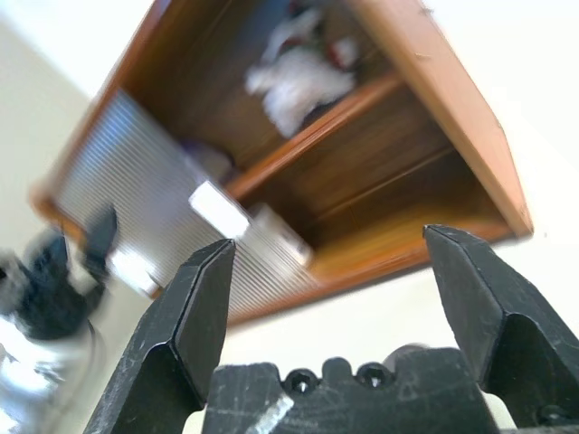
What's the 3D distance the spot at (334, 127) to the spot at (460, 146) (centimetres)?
Around 14.1cm
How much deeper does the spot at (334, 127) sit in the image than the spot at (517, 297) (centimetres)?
Around 31.0cm
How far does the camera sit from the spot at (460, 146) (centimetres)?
Around 27.4cm
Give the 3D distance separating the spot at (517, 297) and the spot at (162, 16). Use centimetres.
Around 33.7cm
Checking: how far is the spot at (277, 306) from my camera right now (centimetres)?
Around 50.4cm
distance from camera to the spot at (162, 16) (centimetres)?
Around 30.0cm
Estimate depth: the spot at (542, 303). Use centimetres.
Around 6.7cm
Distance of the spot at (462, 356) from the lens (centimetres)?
Around 6.0cm
